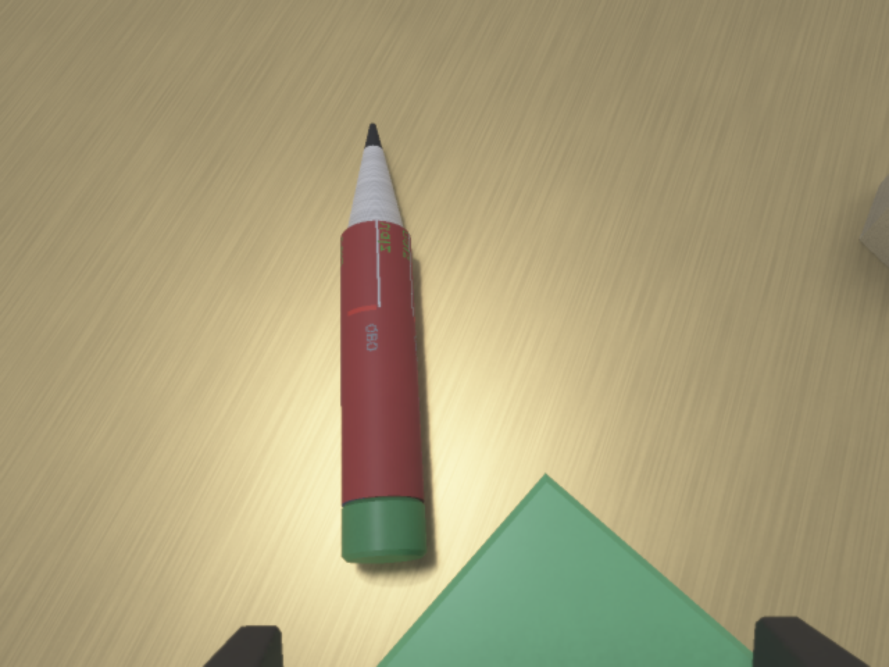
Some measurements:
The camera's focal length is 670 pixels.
How far should I advance the hand so its fingertips are level with the marker (m)? Reply in plain English.
=> Along the tool axis, the marker sits beyond the tool tip by 0.061 m.
The marker sideways from the fingers: how far (m)? Reply in plain English.
=> I need to move sideways to line up with the marker, and the move is 0.025 m to the left.
Give the two-axis move, ignoring depth, that centers the gripper on the point at x=185, y=109. [m] Reply in plain English.
=> Depth aside, aligning with the point at x=185, y=109 needs a move of 0.092 m to the left and 0.094 m up.
quick check: the point at x=707, y=91 left or right of the tool tip
Reply in plain English.
=> Relative to the end effector, the point at x=707, y=91 falls on the right.
